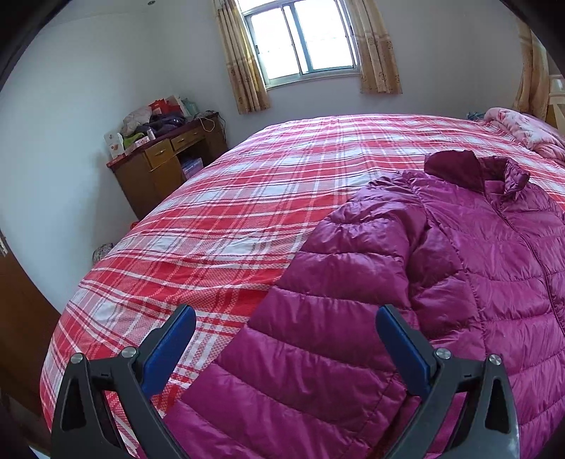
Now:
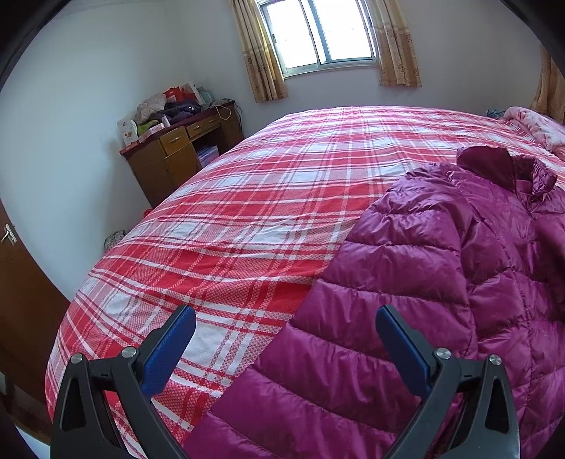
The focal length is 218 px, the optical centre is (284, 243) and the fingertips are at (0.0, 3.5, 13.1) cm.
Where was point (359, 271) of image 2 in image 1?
[308, 278]
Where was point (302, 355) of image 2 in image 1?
[254, 351]
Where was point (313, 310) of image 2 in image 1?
[266, 313]
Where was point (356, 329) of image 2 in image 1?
[301, 329]
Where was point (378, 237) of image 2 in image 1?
[329, 246]
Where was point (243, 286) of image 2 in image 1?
[210, 293]
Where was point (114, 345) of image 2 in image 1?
[102, 347]
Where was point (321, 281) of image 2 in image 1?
[275, 288]
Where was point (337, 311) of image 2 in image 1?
[286, 314]
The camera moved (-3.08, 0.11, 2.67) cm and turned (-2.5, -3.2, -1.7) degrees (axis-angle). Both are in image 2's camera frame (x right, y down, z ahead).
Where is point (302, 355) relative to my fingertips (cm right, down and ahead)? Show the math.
Match in image 1: (254, 351)
Lens distortion: too large to triangulate
Depth by eye ≈ 14.3 cm
Right of the camera ≈ 1.3 cm
Down from the camera ≈ 8.1 cm
Offset = (right, down, depth) - fingertips = (1.3, 8.1, 14.3) - (0.0, 3.5, 13.1) = (1.3, 4.6, 1.2) cm
Between the fingers? no
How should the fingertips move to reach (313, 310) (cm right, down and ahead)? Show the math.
Match in image 1: (266, 313)
Lens distortion: small
Corrected for the turn = (266, 313) rotated by (2.5, 3.2, 1.7) degrees = (276, 302)
Parallax in x = 276 - 313 = -37 px
Pixels from centre = 276 - 284 = -8 px
Depth = (focal length * move right - pixels from centre * move ahead) / parallax = (218 * (-3.08) - (-8) * 2.67) / (-37) = (-671.44 - (-21.36)) / (-37) = -650.08 / (-37) = 17.6 cm
Right of the camera ≈ 2.5 cm
Down from the camera ≈ 5.7 cm
Offset = (right, down, depth) - fingertips = (2.5, 5.7, 17.6) - (0.0, 3.5, 13.1) = (2.5, 2.2, 4.5) cm
Between the fingers? no
